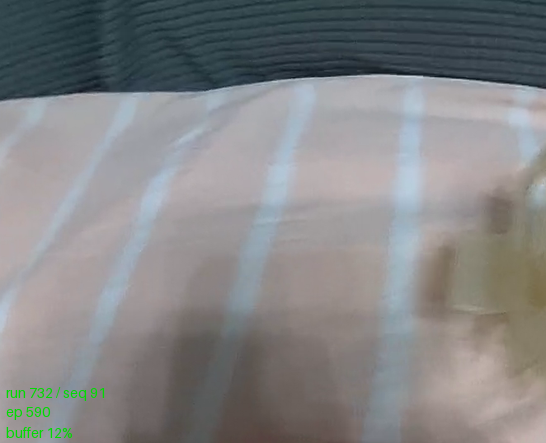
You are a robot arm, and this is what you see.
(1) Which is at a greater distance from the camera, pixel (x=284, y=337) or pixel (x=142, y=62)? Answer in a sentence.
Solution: Pixel (x=142, y=62) is farther.
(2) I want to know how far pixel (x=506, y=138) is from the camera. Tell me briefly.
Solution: 0.235 m or so.
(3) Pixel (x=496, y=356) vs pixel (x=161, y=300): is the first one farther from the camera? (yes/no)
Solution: No
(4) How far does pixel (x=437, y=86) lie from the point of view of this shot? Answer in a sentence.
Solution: I'd estimate 0.265 m.
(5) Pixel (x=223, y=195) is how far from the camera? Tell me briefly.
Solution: 0.234 m or so.
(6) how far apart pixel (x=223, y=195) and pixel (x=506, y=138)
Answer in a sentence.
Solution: It comes to 0.141 m.
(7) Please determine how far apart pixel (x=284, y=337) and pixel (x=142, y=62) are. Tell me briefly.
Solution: About 0.215 m, straight-line.
